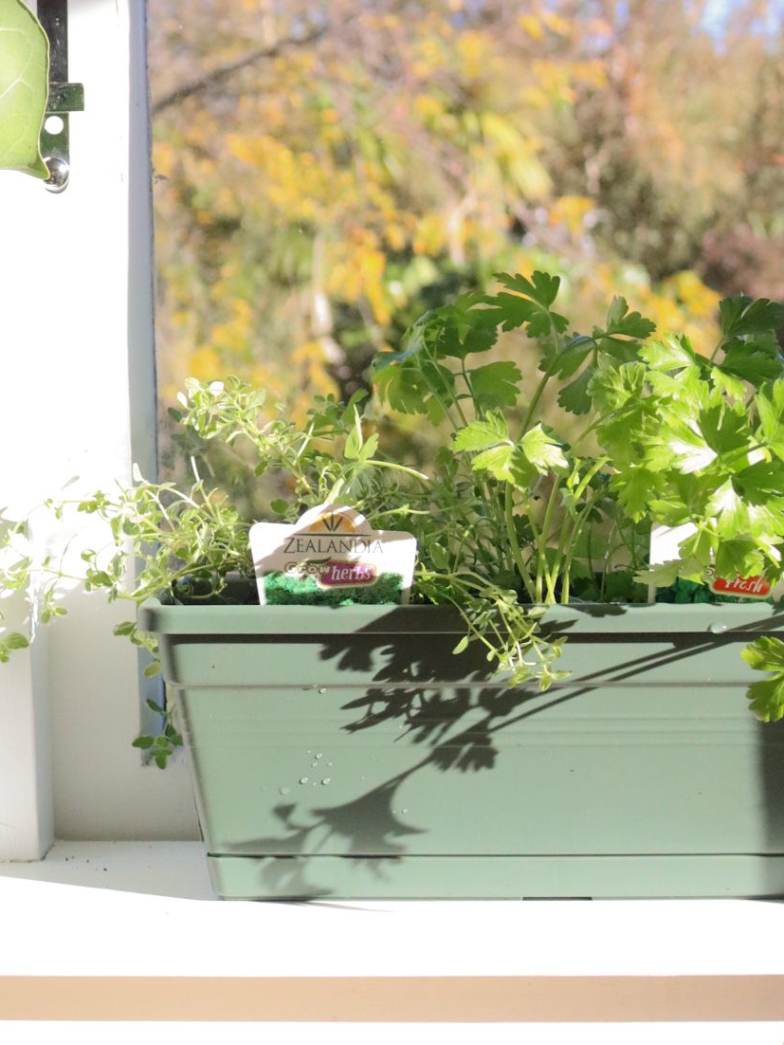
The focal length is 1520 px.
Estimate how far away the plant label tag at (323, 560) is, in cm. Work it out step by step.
Edge pixels: (250, 552), (416, 550)
Actual span ≈ 10.4 cm
Span in the image = √((416 - 250)² + (552 - 550)²) = 166 px
Depth = focal length × actual span / span in the image = 1520 × 10.4 / 166 = 95.2 cm
